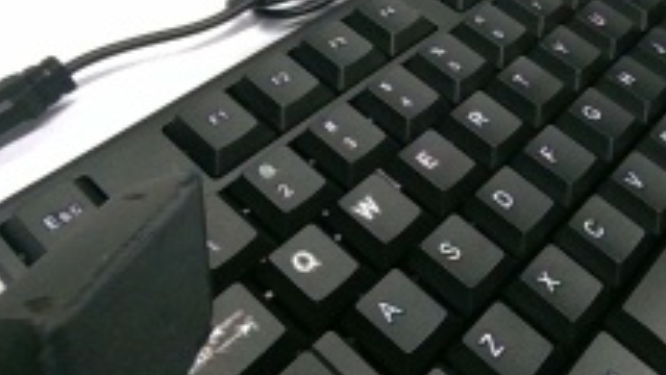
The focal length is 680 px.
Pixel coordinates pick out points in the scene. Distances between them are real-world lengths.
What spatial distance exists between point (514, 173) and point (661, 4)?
88 millimetres

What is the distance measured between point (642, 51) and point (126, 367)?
160mm

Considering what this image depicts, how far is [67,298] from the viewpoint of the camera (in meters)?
0.067

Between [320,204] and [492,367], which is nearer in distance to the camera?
[492,367]

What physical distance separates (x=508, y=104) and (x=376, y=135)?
0.124 feet

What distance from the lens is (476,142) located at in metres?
0.156

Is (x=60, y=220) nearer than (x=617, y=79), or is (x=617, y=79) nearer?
(x=60, y=220)

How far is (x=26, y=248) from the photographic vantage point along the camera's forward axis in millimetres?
137

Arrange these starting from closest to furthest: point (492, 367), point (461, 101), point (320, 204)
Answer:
point (492, 367)
point (320, 204)
point (461, 101)

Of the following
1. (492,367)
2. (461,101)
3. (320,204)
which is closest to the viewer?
(492,367)

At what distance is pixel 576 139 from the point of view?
16.3 centimetres

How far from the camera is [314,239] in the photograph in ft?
0.453

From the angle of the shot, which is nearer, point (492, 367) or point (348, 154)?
point (492, 367)

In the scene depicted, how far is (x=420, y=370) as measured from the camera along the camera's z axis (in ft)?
0.414

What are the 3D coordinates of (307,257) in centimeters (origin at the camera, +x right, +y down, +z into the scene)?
(-0.4, 1.4, 13.6)

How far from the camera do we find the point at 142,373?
0.254 ft

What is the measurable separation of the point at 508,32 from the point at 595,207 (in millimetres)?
57

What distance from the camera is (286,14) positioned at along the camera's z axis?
0.661 feet

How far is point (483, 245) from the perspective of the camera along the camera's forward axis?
13.9 cm

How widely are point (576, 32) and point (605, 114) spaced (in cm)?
3.3

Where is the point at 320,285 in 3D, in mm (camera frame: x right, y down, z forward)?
(-2, 19, 132)

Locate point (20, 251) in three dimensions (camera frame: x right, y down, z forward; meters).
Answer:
(-0.059, 0.012, 0.138)
